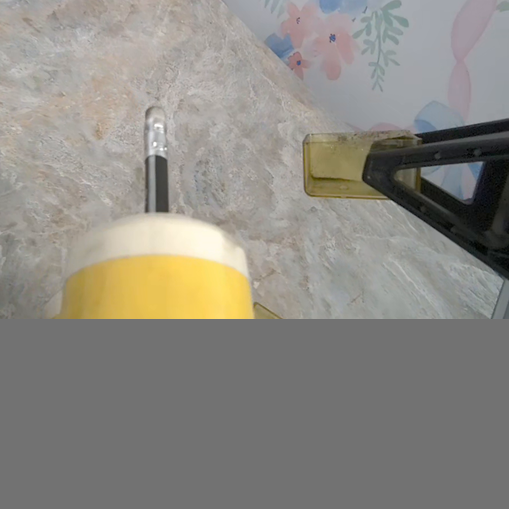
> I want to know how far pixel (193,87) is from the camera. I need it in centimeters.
around 52.0 centimetres
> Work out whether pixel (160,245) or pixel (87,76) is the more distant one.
pixel (87,76)
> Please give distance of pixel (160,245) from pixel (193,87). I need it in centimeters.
around 45.7 centimetres
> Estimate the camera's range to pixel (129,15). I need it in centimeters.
around 54.3 centimetres
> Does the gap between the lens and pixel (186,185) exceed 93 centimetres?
no
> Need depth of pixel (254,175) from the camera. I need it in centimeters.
around 48.3 centimetres
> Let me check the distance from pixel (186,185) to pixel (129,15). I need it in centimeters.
around 28.2 centimetres
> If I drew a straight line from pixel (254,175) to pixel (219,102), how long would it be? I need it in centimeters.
around 11.4 centimetres
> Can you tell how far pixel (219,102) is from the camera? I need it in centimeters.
around 53.1 centimetres
